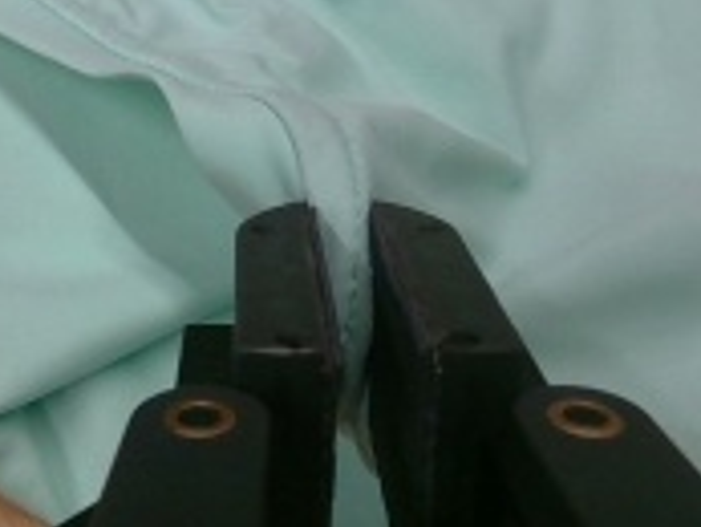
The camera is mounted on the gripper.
The camera's distance to point (293, 342) comes out to 77 millimeters.
The cloth at (621, 115) lies at roughly 175 millimeters from the camera.
In camera coordinates, point (111, 245) has a depth of 154 millimeters.
Point (366, 18) sits 186 millimeters from the camera.
Between point (508, 500) and point (573, 180), the nearer to the camera turns out to be point (508, 500).
